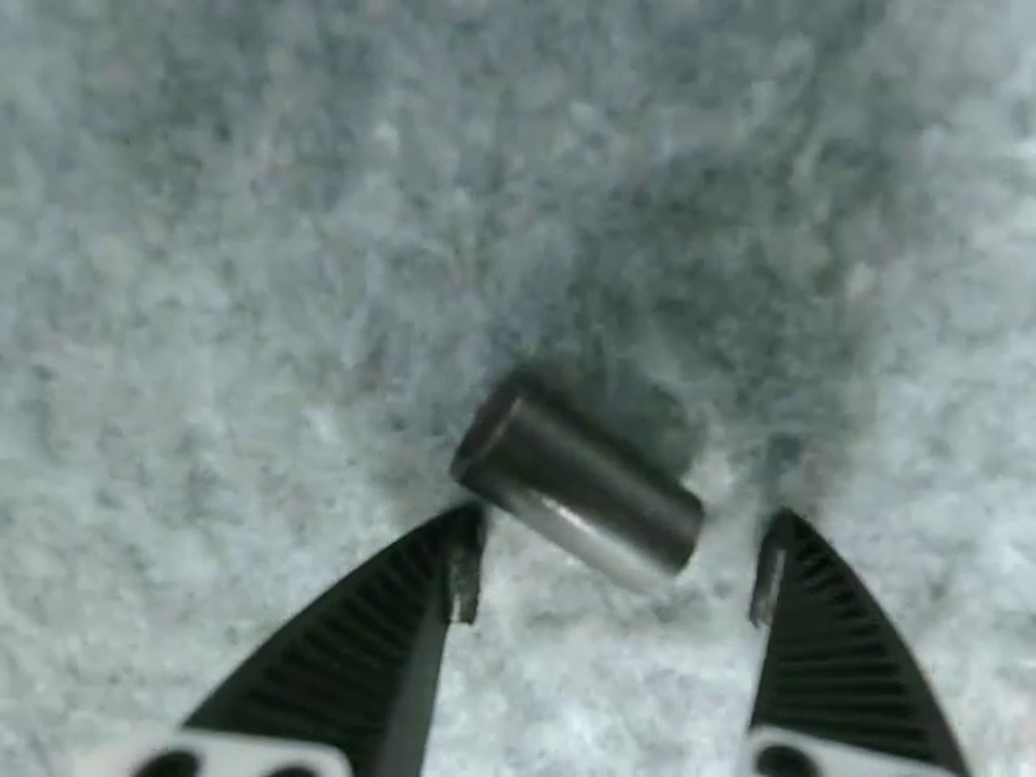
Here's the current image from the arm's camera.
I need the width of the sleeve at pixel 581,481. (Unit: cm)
1.8 centimeters
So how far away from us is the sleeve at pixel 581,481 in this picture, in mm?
102 millimeters
